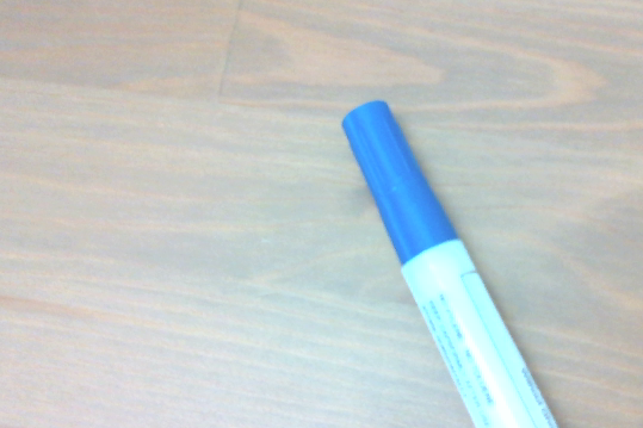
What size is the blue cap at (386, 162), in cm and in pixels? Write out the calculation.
Actual span ≈ 3.9 cm
Endpoints: (359, 106), (428, 247)
Span in the image = √((428 − 359)² + (247 − 106)²) = 157 px
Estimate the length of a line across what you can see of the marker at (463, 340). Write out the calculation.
Actual span ≈ 1.5 cm
Endpoints: (440, 352), (501, 321)
Span in the image = √((501 − 440)² + (352 − 321)²) = 68 px
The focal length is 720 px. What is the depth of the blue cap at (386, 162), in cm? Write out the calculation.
Depth = focal length × actual span / span in the image = 720 × 3.9 / 157 = 17.9 cm
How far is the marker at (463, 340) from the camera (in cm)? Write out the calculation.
Depth = focal length × actual span / span in the image = 720 × 1.5 / 68 = 15.9 cm
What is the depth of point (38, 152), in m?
0.199
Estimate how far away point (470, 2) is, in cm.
19.4
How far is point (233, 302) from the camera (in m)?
0.184
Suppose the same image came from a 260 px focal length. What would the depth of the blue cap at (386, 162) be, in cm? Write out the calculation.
Depth = focal length × actual span / span in the image = 260 × 3.9 / 157 = 6.5 cm
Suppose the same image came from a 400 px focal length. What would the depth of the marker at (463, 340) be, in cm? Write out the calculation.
Depth = focal length × actual span / span in the image = 400 × 1.5 / 68 = 8.8 cm
